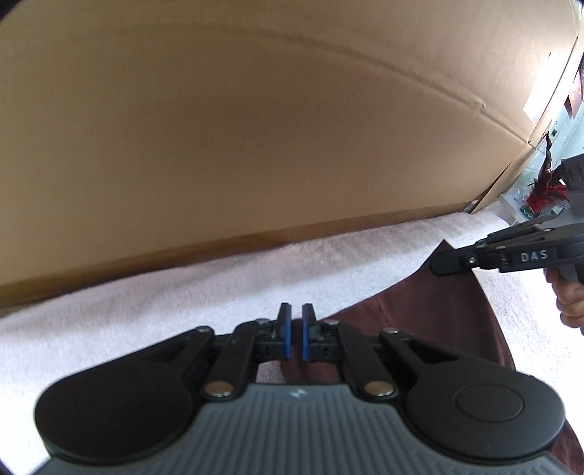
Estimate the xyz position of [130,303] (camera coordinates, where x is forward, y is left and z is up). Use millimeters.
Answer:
(151, 112, -37)

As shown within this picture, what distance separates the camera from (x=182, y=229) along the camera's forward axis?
159 mm

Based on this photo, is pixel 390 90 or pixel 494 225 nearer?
pixel 390 90

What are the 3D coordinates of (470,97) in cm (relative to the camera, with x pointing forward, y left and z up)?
(15.1, -12.6, 11.1)

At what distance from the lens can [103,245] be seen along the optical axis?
13.4 centimetres

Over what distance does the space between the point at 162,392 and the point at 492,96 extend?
0.894 ft

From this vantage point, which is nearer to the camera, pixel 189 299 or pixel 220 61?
pixel 220 61

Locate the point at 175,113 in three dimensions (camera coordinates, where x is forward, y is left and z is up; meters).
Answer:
(0.093, 0.051, 0.054)

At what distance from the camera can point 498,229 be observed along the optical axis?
369 mm

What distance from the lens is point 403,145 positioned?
0.179m

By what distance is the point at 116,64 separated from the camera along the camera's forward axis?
0.201 ft

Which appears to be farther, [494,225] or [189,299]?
[494,225]

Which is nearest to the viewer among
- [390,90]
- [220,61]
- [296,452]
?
[296,452]

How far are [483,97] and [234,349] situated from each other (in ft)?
0.777

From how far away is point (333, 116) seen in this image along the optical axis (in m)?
0.132

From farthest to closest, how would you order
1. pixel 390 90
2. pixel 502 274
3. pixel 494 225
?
pixel 494 225
pixel 502 274
pixel 390 90

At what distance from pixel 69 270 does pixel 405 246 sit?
29.2 centimetres

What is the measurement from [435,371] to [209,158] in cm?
12.8

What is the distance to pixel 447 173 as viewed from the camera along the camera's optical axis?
24.5 cm

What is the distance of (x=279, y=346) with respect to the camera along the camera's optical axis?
9.7cm

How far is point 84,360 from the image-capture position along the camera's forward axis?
4.56 inches

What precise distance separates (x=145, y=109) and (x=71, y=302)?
14.1 cm

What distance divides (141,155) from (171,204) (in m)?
0.040
